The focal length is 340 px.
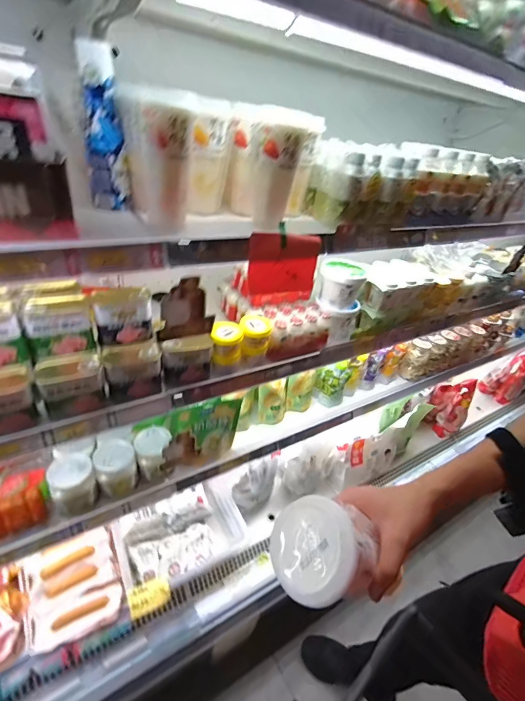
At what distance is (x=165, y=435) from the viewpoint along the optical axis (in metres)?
0.815

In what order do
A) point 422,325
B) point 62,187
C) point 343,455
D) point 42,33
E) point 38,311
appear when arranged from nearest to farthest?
point 62,187 < point 38,311 < point 42,33 < point 422,325 < point 343,455

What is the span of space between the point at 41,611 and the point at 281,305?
89.0 cm

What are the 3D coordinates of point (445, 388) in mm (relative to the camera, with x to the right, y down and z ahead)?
(785, 164, 1458)

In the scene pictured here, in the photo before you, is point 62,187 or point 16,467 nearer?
point 62,187

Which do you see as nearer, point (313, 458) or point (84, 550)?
point (84, 550)

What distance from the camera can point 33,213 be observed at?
40.9 centimetres

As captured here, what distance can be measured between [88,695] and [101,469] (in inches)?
19.88

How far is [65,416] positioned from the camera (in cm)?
57.4

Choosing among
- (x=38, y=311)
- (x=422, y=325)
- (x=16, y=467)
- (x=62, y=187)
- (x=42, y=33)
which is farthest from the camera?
(x=422, y=325)

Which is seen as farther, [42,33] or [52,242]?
[42,33]

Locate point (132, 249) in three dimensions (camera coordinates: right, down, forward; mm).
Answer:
(-179, -139, 466)

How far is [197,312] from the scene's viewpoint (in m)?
0.524

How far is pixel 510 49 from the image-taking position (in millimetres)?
624

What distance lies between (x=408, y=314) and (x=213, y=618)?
0.988 m

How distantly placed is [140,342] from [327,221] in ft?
1.394

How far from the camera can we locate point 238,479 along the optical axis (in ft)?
3.354

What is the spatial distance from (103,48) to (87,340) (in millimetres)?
423

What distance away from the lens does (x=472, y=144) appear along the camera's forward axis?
135.5 cm

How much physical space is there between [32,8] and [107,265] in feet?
1.683

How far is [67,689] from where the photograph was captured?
73.7cm

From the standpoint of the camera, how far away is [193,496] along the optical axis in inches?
40.15

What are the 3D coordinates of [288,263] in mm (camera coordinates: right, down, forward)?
(46, -154, 599)
